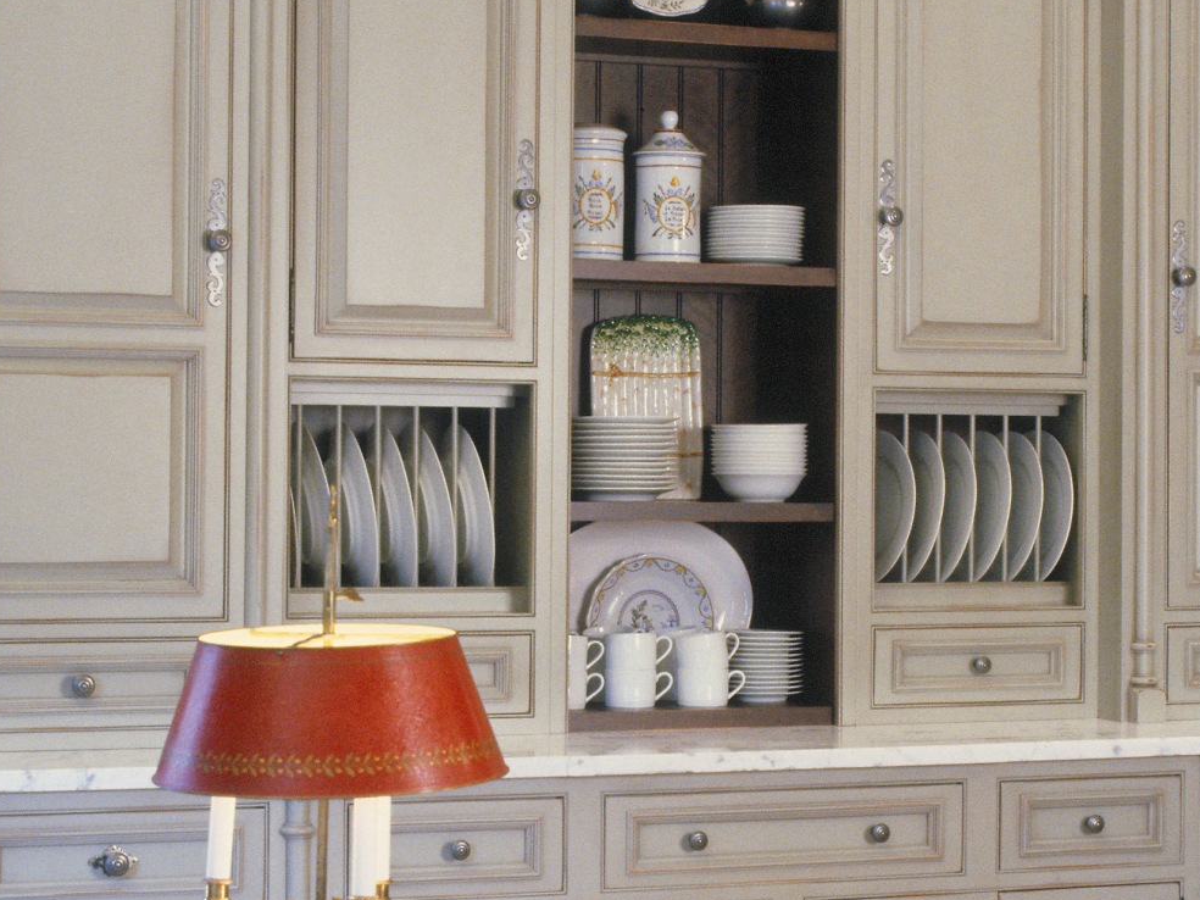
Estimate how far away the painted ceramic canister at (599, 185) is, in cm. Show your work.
Edge pixels: (599, 126), (596, 258)
True size ≈ 21.6 cm
Size in pixels = √((599 - 596)² + (258 - 126)²) = 132 px
Focal length ≈ 2600 px
Depth = focal length · true size / size in pixels = 2600 · 21.6 / 132 = 425.5 cm
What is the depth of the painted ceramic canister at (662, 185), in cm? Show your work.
Edge pixels: (668, 110), (665, 260)
True size ≈ 24.7 cm
Size in pixels = √((668 - 665)² + (260 - 110)²) = 150 px
Depth = focal length · true size / size in pixels = 2600 · 24.7 / 150 = 428.1 cm
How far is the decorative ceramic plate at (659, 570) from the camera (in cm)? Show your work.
Edge pixels: (569, 577), (749, 577)
True size ≈ 31.1 cm
Size in pixels = 749 - 569 = 180 px
Depth = focal length · true size / size in pixels = 2600 · 31.1 / 180 = 449.2 cm
